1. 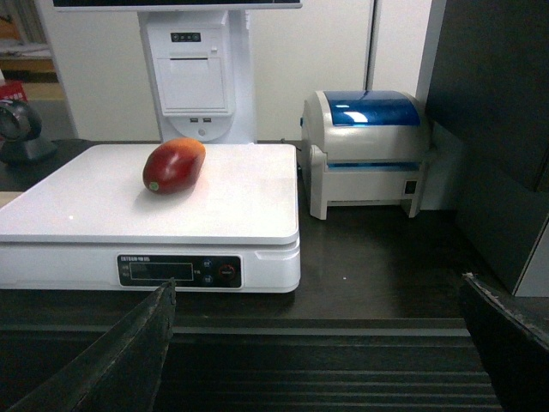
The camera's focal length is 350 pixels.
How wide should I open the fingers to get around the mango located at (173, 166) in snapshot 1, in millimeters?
Roughly 63 mm.
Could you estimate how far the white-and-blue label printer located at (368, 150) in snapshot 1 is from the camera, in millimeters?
Roughly 487 mm.
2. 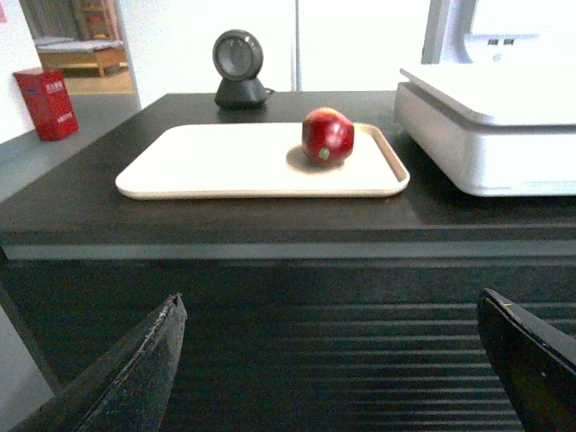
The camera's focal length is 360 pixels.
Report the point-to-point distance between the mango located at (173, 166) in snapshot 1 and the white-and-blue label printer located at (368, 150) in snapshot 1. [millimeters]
About 264 mm, straight-line.
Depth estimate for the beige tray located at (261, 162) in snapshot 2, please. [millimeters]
Approximately 445 mm.
